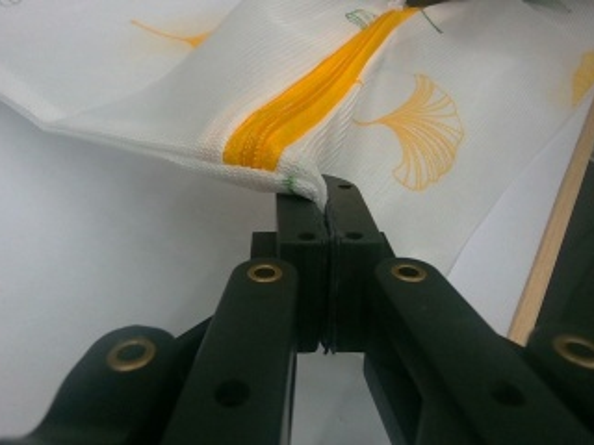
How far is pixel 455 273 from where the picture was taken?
0.14 meters

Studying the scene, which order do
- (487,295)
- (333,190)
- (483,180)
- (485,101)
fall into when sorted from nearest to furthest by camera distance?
(333,190)
(487,295)
(483,180)
(485,101)

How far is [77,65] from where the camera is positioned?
0.553ft

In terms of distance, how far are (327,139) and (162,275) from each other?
0.07 meters

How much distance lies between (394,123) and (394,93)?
1.7 cm

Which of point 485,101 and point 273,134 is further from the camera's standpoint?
point 485,101

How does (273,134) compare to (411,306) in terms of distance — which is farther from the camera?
(273,134)

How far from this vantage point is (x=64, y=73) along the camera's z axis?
0.17 metres

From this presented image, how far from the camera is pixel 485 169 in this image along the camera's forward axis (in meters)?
0.17

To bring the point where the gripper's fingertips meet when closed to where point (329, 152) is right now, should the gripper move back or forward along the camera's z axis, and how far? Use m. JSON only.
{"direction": "forward", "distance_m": 0.039}

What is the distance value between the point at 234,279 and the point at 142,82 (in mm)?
128

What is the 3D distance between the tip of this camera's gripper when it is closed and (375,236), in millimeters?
27

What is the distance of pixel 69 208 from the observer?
0.13 metres

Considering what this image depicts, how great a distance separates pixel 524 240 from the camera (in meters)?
0.16

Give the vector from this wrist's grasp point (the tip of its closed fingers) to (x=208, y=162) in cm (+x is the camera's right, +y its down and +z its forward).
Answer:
(-3.2, -1.9, 0.0)

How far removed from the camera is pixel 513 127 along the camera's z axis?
19.2cm

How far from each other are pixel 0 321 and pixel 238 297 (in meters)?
0.09

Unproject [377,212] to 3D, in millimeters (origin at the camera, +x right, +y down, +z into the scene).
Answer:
(30, -4, 151)

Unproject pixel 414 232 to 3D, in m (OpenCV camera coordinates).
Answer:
(0.044, 0.004, 0.150)

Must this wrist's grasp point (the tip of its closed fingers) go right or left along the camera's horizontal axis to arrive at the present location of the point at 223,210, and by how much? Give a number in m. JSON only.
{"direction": "left", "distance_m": 0.033}

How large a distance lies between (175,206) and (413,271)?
0.296 ft

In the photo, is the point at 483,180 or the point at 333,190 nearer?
the point at 333,190

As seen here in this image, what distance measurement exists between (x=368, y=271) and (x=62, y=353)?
0.287 ft

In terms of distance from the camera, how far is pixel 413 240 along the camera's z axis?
14.8cm

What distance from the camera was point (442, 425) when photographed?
0.05m

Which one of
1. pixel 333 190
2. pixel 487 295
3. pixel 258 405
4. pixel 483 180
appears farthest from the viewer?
pixel 483 180

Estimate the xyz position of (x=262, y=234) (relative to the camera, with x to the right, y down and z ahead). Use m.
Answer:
(-0.009, 0.003, 0.101)
